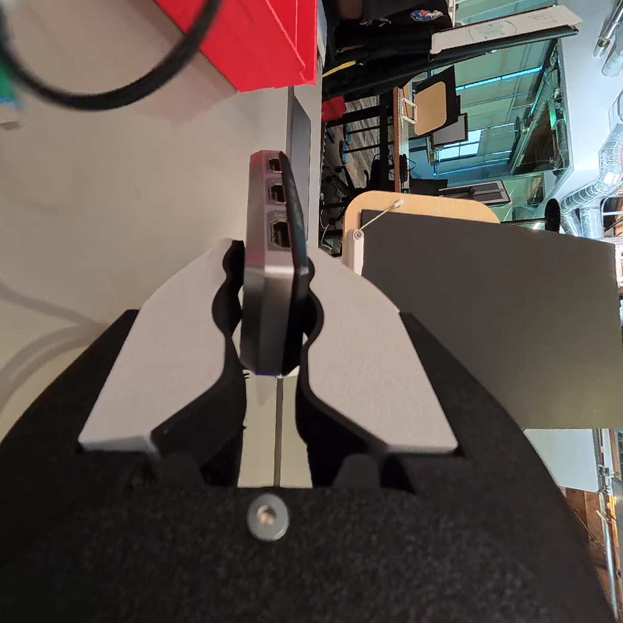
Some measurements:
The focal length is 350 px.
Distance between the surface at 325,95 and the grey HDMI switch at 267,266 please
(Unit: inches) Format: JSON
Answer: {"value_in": 49.4}
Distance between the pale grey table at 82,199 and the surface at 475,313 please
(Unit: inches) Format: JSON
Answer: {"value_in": 19.5}
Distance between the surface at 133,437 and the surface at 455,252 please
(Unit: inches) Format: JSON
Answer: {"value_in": 20.7}
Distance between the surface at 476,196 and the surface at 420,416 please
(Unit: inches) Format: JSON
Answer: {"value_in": 81.5}
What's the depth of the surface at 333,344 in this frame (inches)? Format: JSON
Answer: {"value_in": 3.4}
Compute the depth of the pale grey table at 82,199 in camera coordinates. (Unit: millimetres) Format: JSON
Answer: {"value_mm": 229}
